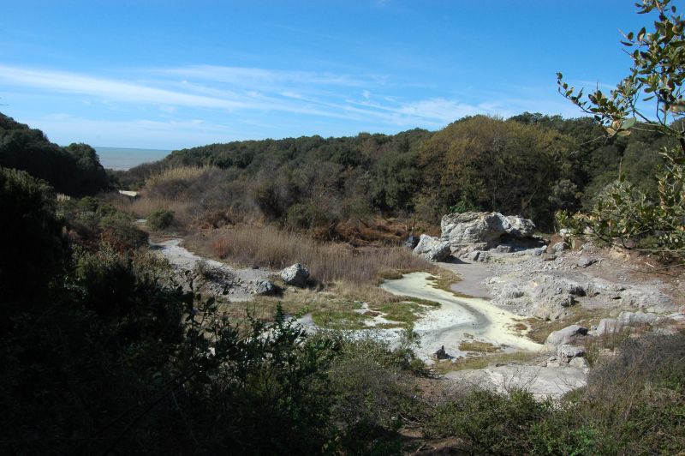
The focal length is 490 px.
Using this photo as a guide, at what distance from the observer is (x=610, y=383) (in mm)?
4633

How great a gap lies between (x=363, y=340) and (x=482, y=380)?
63.5 inches

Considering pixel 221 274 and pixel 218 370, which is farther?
pixel 221 274

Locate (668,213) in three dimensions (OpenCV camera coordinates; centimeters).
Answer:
(196, -8, 292)

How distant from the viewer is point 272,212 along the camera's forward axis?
19359 millimetres

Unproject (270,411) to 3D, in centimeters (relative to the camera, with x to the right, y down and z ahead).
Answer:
(-41, 105, 278)

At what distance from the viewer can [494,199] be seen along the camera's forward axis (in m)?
22.3

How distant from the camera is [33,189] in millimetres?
4406

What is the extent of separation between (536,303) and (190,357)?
1032 cm

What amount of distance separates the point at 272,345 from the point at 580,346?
6.56m

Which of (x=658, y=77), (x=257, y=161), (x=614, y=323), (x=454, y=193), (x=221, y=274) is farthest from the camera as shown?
(x=257, y=161)

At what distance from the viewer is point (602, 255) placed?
1346cm

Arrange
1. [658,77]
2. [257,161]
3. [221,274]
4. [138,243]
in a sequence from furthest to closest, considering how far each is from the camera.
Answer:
[257,161] → [138,243] → [221,274] → [658,77]

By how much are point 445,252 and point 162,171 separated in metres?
19.8

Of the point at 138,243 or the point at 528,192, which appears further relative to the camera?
the point at 528,192

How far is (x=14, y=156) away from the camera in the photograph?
21.1 m

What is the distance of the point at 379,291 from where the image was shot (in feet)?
39.7

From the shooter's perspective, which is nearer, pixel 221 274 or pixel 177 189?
pixel 221 274

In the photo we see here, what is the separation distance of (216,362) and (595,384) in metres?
4.00

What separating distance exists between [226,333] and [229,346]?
138 mm

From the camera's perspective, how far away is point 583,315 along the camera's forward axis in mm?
10273

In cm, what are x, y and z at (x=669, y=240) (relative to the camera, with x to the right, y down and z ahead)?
(217, 8, 322)

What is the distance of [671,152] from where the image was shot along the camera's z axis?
120 inches
